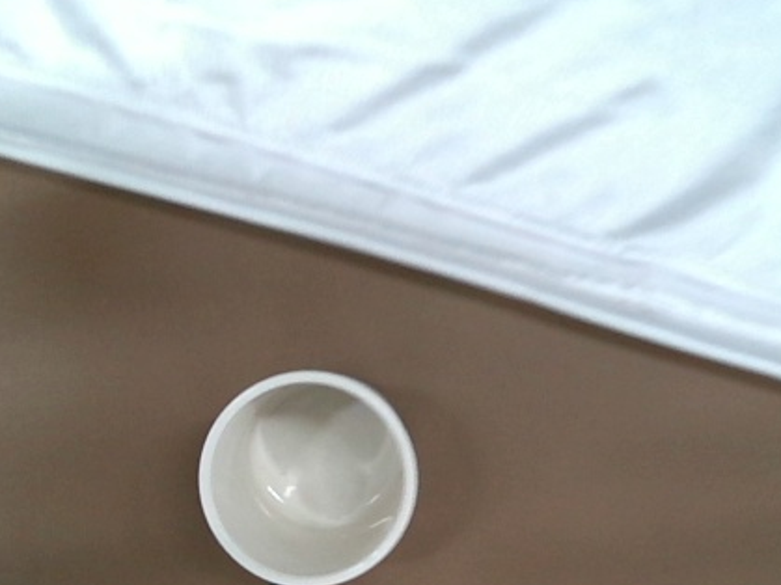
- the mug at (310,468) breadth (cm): 10.3
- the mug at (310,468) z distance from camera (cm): 38.7
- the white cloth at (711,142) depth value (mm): 388
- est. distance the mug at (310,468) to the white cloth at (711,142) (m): 0.279
